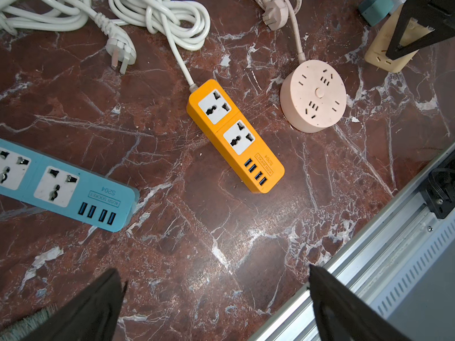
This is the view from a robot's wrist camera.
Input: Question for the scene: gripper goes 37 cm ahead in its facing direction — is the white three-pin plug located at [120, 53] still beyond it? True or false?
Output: False
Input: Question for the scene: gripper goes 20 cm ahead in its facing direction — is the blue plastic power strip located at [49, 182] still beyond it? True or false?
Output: False
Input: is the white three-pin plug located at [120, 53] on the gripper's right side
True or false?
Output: False
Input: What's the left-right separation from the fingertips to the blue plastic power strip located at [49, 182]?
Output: Left 17.6 cm
